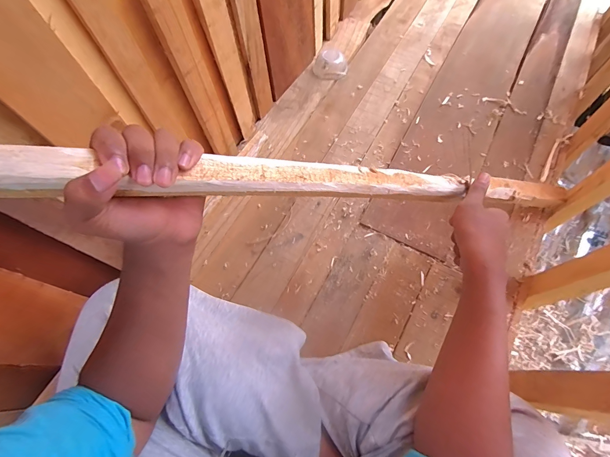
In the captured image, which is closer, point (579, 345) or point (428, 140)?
point (428, 140)

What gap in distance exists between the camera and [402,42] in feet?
2.980

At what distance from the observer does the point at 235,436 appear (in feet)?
1.302

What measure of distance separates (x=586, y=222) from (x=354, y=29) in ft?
3.358

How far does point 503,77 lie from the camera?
2.679 feet

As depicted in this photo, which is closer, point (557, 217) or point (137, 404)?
point (137, 404)

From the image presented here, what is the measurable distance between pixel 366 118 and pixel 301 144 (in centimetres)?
18.6

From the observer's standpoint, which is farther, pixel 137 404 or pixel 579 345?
pixel 579 345

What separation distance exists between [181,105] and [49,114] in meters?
0.227

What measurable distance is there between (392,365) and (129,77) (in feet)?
1.859

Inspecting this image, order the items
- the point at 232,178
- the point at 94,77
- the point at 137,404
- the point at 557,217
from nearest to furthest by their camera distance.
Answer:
1. the point at 232,178
2. the point at 137,404
3. the point at 94,77
4. the point at 557,217

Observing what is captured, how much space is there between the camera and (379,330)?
58.6 centimetres

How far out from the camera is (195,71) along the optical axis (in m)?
0.532

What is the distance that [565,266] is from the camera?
1.724 feet

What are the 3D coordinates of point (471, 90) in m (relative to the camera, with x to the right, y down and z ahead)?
(0.441, -0.366, 0.808)

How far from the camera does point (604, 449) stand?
2.925 feet

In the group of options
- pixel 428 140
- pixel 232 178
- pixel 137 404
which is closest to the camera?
pixel 232 178

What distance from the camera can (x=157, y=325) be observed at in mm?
322

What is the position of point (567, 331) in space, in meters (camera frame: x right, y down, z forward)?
(0.842, 0.331, 0.980)

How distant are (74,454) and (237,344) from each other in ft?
0.692

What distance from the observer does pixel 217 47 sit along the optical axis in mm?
556

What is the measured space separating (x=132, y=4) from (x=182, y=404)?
20.65 inches

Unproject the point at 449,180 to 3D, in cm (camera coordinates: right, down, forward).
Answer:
(20.0, -6.7, 42.5)
